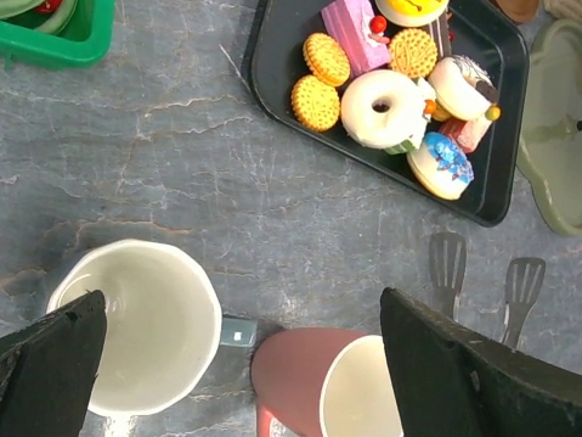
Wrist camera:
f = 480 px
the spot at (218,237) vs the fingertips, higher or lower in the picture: higher
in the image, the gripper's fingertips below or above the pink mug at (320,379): above
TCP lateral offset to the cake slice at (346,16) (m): right by 0.09
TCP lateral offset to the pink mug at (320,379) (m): right by 0.05
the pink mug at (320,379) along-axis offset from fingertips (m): 0.04
